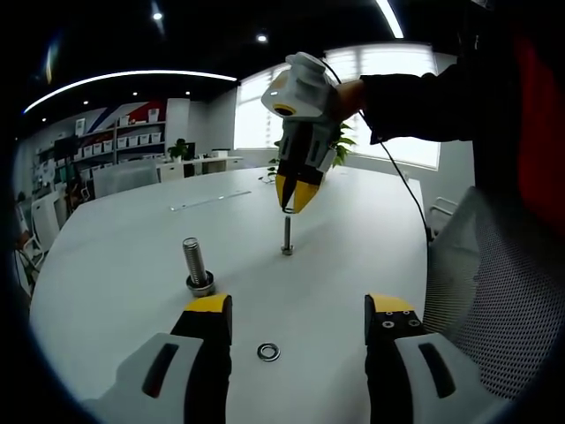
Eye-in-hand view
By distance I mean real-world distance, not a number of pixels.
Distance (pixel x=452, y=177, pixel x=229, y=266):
2.45 metres
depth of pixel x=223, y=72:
3.49 metres
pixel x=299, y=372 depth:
0.11 metres
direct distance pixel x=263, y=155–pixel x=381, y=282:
3.82 metres
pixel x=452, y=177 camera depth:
1.59 metres
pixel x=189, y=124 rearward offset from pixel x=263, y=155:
0.96 metres
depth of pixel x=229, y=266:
0.25 metres
